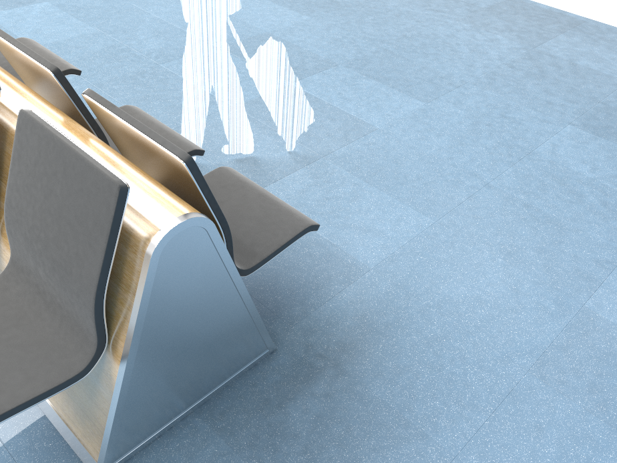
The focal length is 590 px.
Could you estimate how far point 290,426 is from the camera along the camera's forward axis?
6.31 ft

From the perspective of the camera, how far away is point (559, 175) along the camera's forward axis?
3.24 metres

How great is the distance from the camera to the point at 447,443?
1921mm

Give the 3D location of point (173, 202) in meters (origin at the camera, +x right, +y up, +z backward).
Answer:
(-0.35, 0.08, -1.52)

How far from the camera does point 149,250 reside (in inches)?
56.3

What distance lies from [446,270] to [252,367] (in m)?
0.98

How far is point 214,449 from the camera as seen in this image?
1841 millimetres

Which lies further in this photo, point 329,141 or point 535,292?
point 329,141

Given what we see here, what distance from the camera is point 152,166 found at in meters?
1.75

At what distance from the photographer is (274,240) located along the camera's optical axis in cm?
203

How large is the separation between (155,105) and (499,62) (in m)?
2.52

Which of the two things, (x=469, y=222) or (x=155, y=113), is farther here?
(x=155, y=113)

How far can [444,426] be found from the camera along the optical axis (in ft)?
6.46

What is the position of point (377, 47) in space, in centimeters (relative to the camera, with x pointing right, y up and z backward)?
(52, 138, -445)

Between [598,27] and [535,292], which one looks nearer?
[535,292]

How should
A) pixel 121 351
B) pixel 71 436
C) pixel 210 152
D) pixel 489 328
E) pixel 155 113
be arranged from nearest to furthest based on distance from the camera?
pixel 121 351, pixel 71 436, pixel 489 328, pixel 210 152, pixel 155 113

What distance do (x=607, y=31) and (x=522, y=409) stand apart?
4.23 meters

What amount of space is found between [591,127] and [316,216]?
6.65 feet

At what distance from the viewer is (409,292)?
8.04 ft

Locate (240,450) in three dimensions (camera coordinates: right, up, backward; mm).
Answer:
(-214, -686, -1844)

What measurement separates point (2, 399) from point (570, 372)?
6.16 ft

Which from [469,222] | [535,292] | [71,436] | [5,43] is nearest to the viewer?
[71,436]

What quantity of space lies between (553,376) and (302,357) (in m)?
0.92
